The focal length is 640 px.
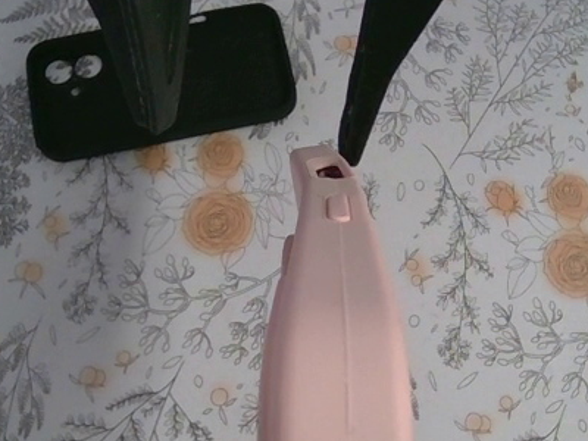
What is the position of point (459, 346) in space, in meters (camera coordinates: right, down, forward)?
(0.089, 0.068, 0.336)

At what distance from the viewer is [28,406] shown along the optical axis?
32.9 cm

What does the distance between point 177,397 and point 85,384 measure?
48 mm

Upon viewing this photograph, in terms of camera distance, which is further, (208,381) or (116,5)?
(208,381)

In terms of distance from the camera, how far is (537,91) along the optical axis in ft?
1.26

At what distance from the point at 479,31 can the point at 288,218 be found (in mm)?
171

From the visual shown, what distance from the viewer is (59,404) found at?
12.97 inches

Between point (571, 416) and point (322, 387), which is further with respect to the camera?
point (571, 416)

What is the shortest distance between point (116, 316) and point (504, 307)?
0.21m

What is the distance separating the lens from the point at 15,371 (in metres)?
0.34

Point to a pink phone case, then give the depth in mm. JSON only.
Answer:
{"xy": [344, 394], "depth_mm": 62}

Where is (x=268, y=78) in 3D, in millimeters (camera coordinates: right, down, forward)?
(-15, -83, 384)

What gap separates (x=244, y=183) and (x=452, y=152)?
0.401 ft

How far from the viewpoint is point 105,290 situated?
1.145 ft

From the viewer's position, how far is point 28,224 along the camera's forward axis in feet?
1.19

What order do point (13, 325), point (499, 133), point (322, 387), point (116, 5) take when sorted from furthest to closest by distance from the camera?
1. point (499, 133)
2. point (13, 325)
3. point (116, 5)
4. point (322, 387)

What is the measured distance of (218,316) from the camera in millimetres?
343

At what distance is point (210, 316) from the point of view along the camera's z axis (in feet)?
1.13
